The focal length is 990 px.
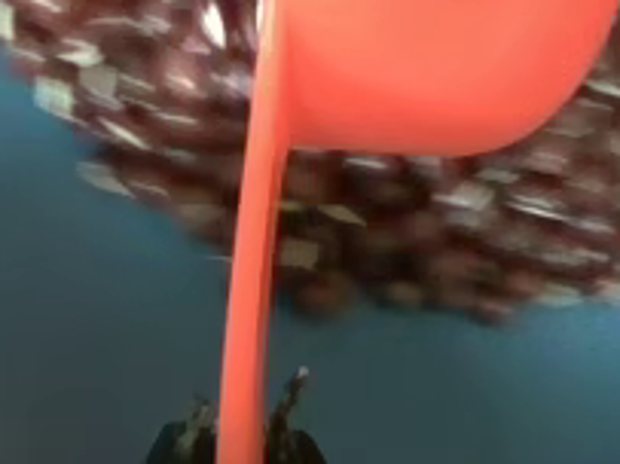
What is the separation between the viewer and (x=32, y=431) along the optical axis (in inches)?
4.33

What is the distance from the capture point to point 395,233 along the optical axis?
140 mm

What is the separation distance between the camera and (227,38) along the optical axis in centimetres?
12.7

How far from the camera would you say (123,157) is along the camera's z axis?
134 millimetres

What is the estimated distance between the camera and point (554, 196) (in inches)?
5.31

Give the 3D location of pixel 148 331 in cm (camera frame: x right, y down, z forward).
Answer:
(-2.1, 1.2, 12.8)

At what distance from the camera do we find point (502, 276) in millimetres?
142

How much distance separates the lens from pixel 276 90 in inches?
3.42

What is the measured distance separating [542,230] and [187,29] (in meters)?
0.06

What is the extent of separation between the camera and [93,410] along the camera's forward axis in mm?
117

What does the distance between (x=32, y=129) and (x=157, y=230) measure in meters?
0.02

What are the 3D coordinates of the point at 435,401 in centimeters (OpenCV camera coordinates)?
(1.6, 2.2, 13.7)

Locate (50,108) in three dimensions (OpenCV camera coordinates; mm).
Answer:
(-35, -17, 130)

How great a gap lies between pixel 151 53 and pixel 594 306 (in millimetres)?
71

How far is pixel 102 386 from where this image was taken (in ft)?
0.39

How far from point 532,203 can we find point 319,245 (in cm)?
3.0
